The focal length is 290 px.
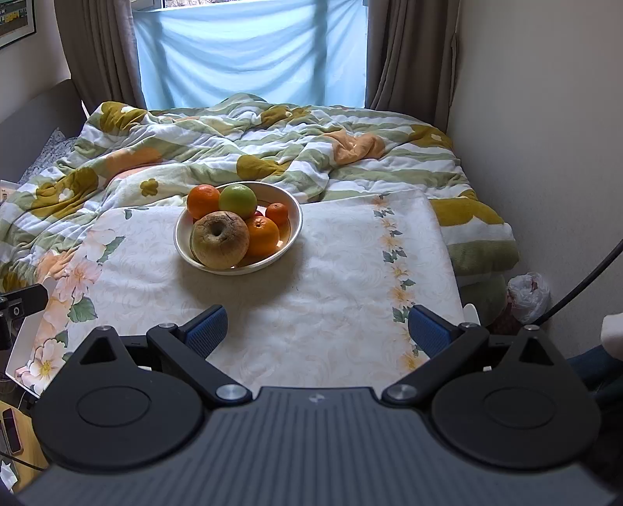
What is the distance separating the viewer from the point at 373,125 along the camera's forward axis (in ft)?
3.671

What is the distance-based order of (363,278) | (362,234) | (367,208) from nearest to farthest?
(363,278)
(362,234)
(367,208)

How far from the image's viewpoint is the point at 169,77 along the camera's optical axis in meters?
1.310

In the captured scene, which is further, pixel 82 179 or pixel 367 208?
pixel 82 179

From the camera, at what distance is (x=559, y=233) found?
578 mm

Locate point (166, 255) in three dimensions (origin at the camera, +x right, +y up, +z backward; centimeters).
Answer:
(-22.9, -2.2, -40.4)

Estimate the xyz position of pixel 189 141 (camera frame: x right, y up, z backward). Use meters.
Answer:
(-0.457, 0.365, -0.943)

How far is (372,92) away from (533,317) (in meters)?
1.240

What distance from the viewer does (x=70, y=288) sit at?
13.62 inches

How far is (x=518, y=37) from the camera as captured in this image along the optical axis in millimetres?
588

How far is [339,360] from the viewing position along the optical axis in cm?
30.4

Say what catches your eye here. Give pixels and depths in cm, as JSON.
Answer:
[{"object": "fruit bowl", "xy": [296, 226], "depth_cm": 41.5}]

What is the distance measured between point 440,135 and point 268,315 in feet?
3.566

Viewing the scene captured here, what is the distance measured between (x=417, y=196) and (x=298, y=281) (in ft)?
0.875

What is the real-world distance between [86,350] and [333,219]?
16.39 inches

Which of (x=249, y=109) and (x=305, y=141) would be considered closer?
(x=305, y=141)

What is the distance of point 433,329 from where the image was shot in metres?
0.106

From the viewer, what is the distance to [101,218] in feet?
1.512
